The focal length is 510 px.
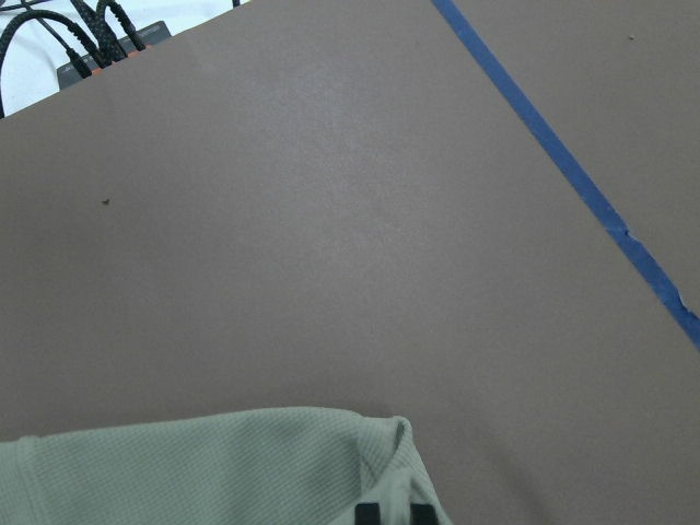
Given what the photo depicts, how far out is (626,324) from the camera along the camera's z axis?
0.231 m

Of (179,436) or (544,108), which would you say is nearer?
(179,436)

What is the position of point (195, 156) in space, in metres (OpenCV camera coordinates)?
(-0.083, -0.056, 0.270)

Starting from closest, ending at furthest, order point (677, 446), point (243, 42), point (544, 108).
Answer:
1. point (677, 446)
2. point (544, 108)
3. point (243, 42)

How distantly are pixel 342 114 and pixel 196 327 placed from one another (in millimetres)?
135

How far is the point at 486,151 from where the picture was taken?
0.861 ft

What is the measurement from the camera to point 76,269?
253 millimetres

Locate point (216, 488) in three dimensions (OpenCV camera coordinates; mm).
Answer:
(-58, 98, 217)

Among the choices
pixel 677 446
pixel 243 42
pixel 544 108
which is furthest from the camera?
pixel 243 42

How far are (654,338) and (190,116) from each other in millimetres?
258

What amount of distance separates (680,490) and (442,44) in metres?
0.246

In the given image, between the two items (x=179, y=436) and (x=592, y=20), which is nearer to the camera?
(x=179, y=436)

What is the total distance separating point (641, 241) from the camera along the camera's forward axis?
0.797 ft

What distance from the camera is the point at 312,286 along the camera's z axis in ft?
0.801

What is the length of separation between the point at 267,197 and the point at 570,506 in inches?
7.74

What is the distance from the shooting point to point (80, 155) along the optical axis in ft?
0.897

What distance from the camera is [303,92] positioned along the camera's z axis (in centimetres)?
28.0

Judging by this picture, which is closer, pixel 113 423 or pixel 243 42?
pixel 113 423

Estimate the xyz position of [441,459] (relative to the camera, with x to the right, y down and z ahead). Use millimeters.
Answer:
(39, 85, 217)

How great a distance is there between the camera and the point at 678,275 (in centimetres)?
23.7

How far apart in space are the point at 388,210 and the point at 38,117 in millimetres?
203

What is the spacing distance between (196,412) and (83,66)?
0.273 metres

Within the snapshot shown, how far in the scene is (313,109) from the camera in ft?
0.905
